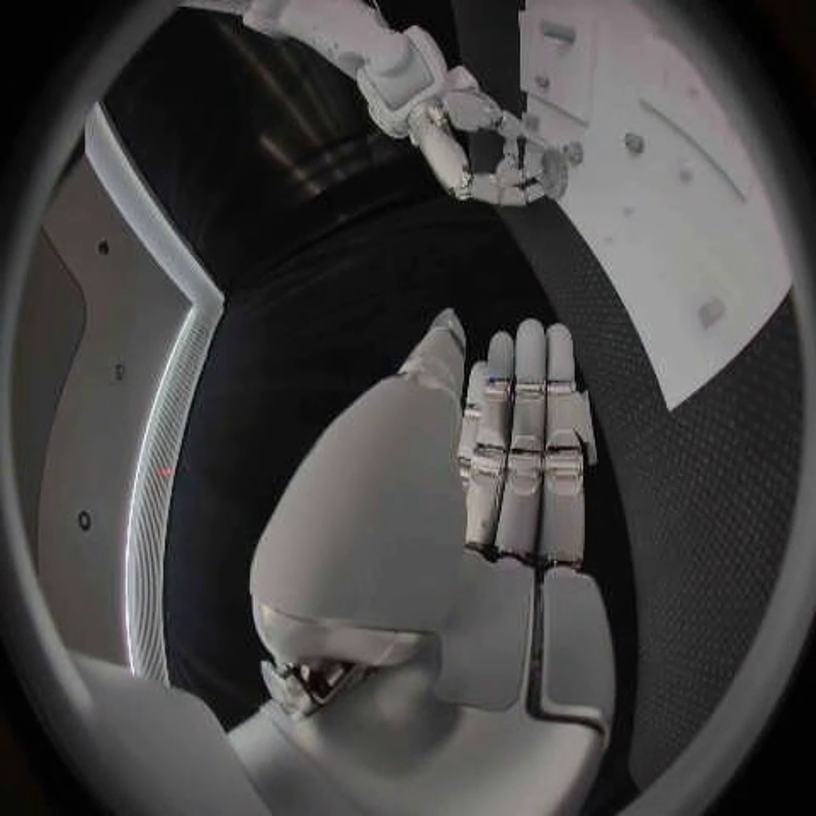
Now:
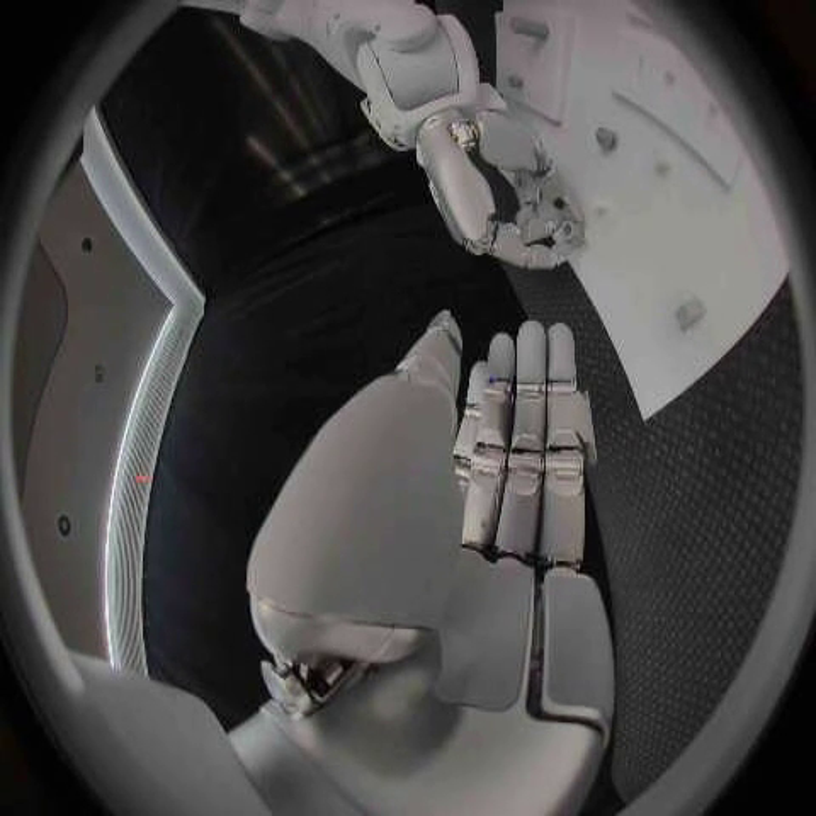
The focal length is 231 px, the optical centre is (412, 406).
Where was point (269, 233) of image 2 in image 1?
[285, 231]
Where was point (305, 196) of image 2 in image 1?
[320, 193]
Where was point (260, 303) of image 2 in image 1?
[279, 300]
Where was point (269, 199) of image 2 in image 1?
[285, 198]
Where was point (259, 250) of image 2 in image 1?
[276, 248]
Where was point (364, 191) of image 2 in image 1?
[380, 187]
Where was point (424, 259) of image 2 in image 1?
[442, 253]
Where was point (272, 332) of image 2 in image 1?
[292, 328]
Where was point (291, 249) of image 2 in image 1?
[308, 246]
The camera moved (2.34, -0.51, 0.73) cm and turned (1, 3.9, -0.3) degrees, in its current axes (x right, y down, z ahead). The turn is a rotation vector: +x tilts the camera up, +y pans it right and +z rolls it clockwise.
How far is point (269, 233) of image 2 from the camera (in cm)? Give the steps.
In image 1: (285, 231)
Lens distortion: too large to triangulate
Estimated depth ≈ 129.8 cm
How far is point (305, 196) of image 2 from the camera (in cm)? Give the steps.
In image 1: (320, 193)
Lens distortion: too large to triangulate
Estimated depth ≈ 122.0 cm
